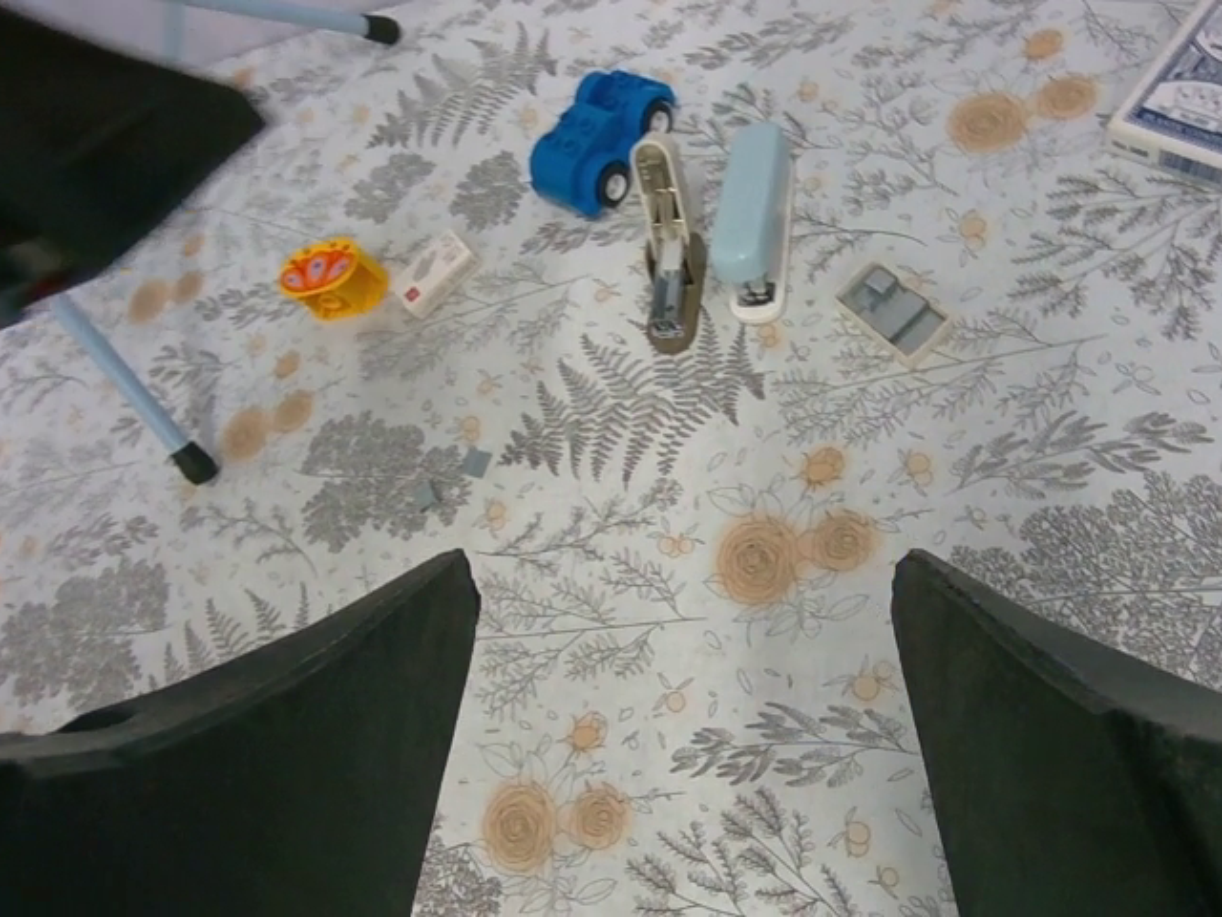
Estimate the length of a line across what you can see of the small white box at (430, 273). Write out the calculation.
Real size ~ 5.3 cm
Edges: (402, 301), (462, 243)
Size in pixels = sqrt((462 - 402)**2 + (301 - 243)**2) = 83 px
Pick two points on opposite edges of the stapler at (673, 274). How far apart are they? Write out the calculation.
Real size ~ 11.2 cm
Edges: (663, 135), (680, 352)
Size in pixels = sqrt((680 - 663)**2 + (352 - 135)**2) = 218 px
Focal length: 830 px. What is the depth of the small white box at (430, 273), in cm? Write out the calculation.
Depth = focal length * real size / size in pixels = 830 * 5.3 / 83 = 53.0 cm
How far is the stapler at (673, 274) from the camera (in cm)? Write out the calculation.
Depth = focal length * real size / size in pixels = 830 * 11.2 / 218 = 42.6 cm
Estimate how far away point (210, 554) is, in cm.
52.3
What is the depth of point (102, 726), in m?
0.076
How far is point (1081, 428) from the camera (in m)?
0.373
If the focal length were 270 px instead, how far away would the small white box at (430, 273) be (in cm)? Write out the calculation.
Depth = focal length * real size / size in pixels = 270 * 5.3 / 83 = 17.2 cm
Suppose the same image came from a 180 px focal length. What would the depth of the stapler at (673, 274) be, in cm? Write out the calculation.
Depth = focal length * real size / size in pixels = 180 * 11.2 / 218 = 9.2 cm
